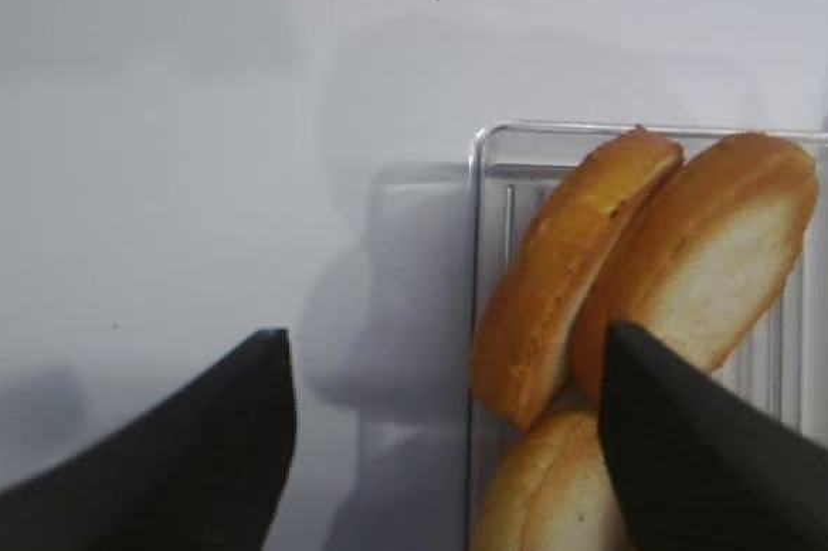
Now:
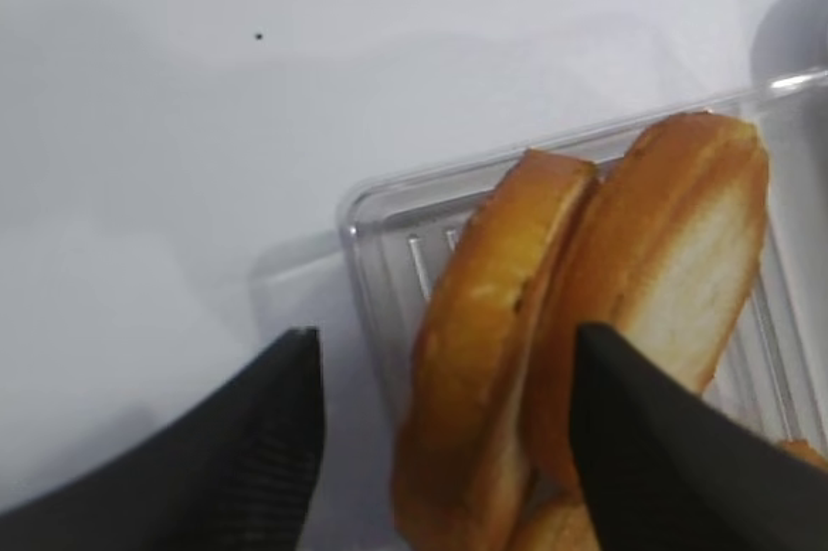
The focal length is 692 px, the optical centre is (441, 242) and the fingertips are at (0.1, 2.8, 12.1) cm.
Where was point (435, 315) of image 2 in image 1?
[551, 206]
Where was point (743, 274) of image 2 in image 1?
[770, 285]
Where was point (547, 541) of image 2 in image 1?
[564, 430]
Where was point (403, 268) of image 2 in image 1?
[497, 208]
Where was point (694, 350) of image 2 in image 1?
[717, 328]
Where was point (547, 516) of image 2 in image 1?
[567, 415]
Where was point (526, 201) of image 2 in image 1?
[634, 152]
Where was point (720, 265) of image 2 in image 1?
[757, 264]
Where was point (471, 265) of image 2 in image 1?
[585, 180]
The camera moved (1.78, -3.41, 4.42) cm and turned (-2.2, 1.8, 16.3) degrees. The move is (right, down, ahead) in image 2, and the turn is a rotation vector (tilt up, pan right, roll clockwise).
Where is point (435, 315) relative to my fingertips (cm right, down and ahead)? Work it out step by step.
Same point in image 1: (551, 206)
Lens distortion: small
Without the rotation = (551, 206) rotated by (2.2, -1.8, -16.3) degrees = (511, 153)
Shift in y = 153 − 315 = -162 px
Pixels from centre = 153 − 242 = -89 px
Depth = (focal length × move down − pixels from centre × move ahead) ÷ shift = (692 × (-3.41) − (-89) × 4.42) ÷ (-162) = (-2359.72 − (-393.38)) ÷ (-162) = -1966.34 ÷ (-162) = 12.1 cm
Right of the camera = (x − centre x) × depth ÷ focal length = (435 − 441) × 12.1 ÷ 692 = -0.1 cm
Down from the camera = (y − centre y) × depth ÷ focal length = (315 − 242) × 12.1 ÷ 692 = 1.3 cm
Offset = (right, down, depth) − fingertips = (-0.1, 1.3, 12.1) − (0.1, 2.8, 12.1) = (-0.2, -1.5, 0.0) cm
Between the fingers? maybe
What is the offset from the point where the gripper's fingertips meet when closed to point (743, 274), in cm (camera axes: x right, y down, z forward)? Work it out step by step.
Same point in image 1: (770, 285)
Lens distortion: small
Without the rotation = (770, 285) rotated by (2.2, -1.8, -16.3) degrees = (739, 169)
Shift in y = 169 − 274 = -105 px
Pixels from centre = 169 − 242 = -73 px
Depth = (focal length × move down − pixels from centre × move ahead) ÷ shift = (692 × (-3.41) − (-73) × 4.42) ÷ (-105) = (-2359.72 − (-322.66)) ÷ (-105) = -2037.06 ÷ (-105) = 19.4 cm
Right of the camera = (x − centre x) × depth ÷ focal length = (743 − 441) × 19.4 ÷ 692 = 8.5 cm
Down from the camera = (y − centre y) × depth ÷ focal length = (274 − 242) × 19.4 ÷ 692 = 0.9 cm
Offset = (right, down, depth) − fingertips = (8.5, 0.9, 19.4) − (0.1, 2.8, 12.1) = (8.4, -1.9, 7.3) cm
Between the fingers? no
